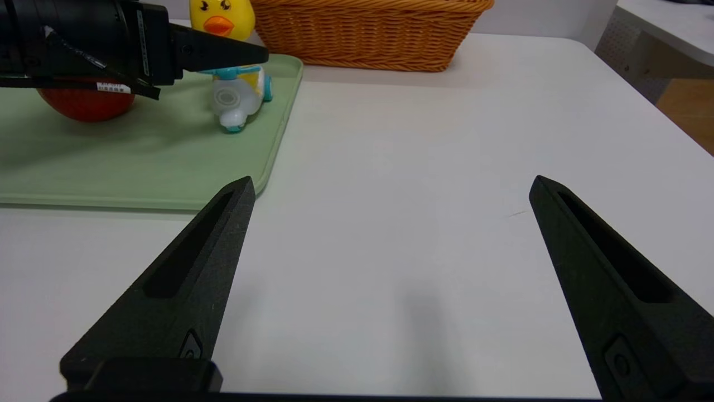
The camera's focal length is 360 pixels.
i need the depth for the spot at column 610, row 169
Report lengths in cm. 31.4
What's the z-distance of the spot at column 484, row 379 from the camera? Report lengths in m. 0.180
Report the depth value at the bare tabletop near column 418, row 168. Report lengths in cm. 30.6
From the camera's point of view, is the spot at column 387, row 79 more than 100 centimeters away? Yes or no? No
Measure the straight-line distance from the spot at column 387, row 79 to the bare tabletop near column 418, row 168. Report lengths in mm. 173
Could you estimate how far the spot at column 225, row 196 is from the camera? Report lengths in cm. 10.6
